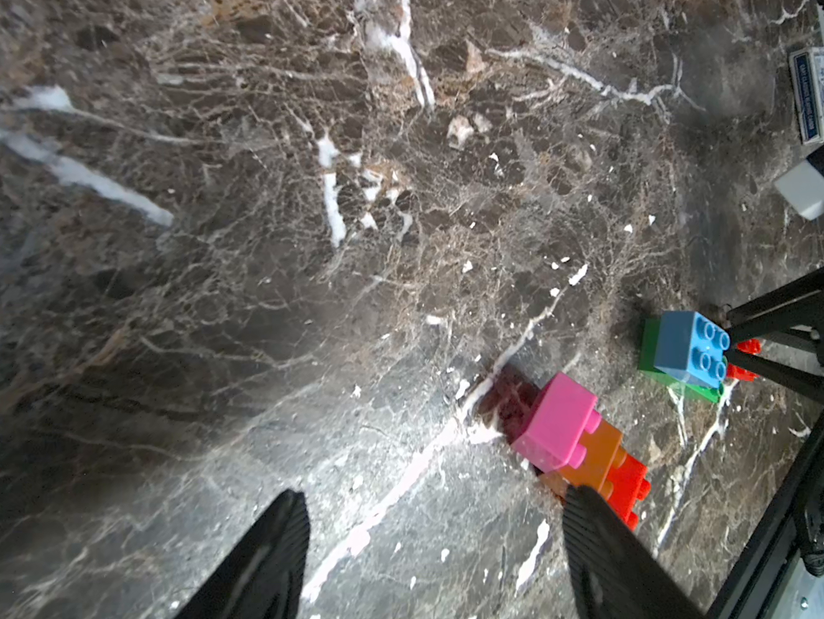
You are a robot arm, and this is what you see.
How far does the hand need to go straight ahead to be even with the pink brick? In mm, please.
69
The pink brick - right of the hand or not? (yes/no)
Yes.
